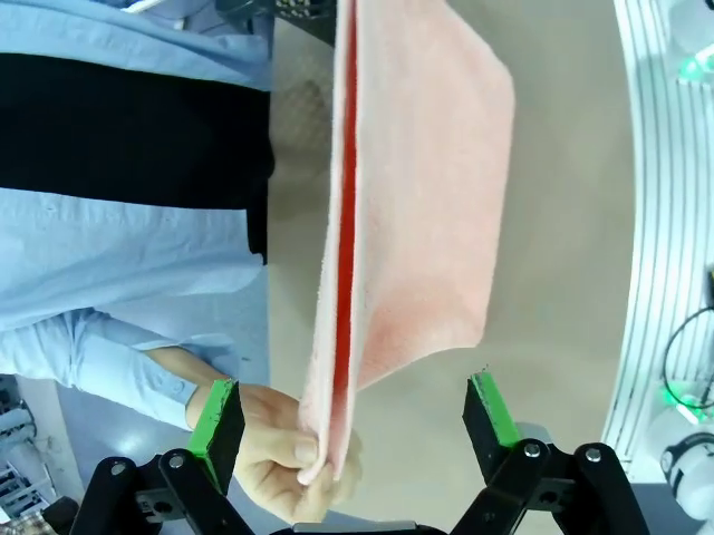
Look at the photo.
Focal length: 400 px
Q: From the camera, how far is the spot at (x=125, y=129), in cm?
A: 42.5 cm or so.
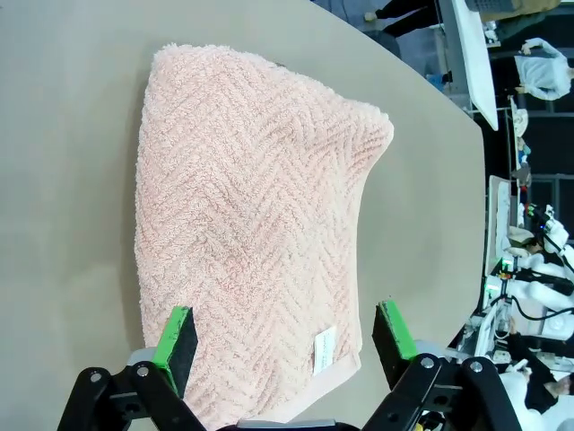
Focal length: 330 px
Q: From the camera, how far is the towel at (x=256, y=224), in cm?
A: 18.8 cm or so.
